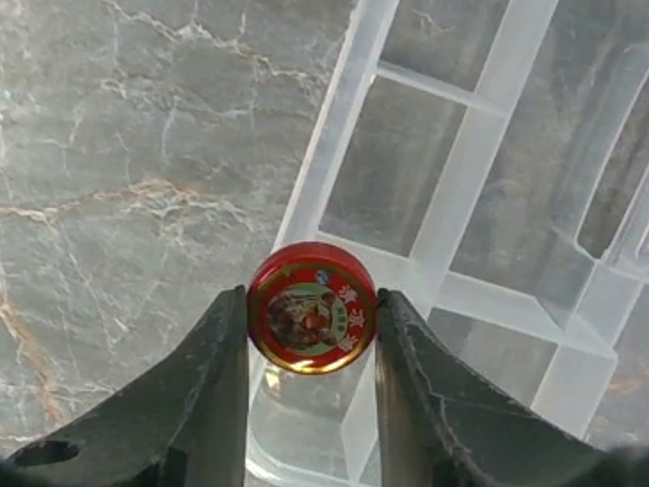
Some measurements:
Input: Point (516, 471) or point (646, 443), farther from camera?
Output: Point (646, 443)
Input: How far from point (516, 471) is point (377, 463)? A rough figure will do.
Output: ~0.16 m
Input: I'd like the distance from the camera to point (377, 463). A rough figure will do.
Output: ~0.22 m
Input: Please report the distance between the lens and point (365, 157). A rough figure will do.
Output: ~0.19 m
